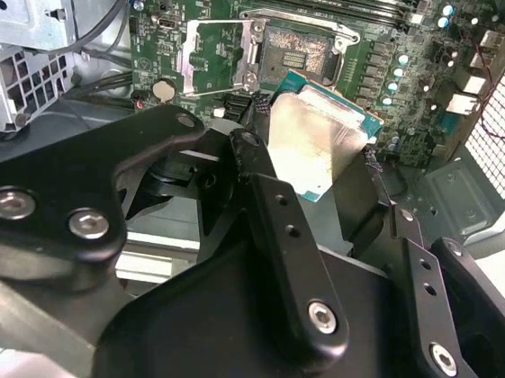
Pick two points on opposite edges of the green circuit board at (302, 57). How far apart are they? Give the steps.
Physical size ≈ 29.1 cm
Edges: (132, 57), (464, 57)
Size in pixels = 464 − 132 = 332 px
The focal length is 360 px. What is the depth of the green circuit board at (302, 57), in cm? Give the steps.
Depth = focal length × physical size / size in pixels = 360 × 29.1 / 332 = 31.6 cm
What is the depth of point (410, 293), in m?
0.079
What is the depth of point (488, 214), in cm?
26.0
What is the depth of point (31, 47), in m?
0.231
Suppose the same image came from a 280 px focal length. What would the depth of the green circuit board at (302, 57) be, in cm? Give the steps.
Depth = focal length × physical size / size in pixels = 280 × 29.1 / 332 = 24.5 cm
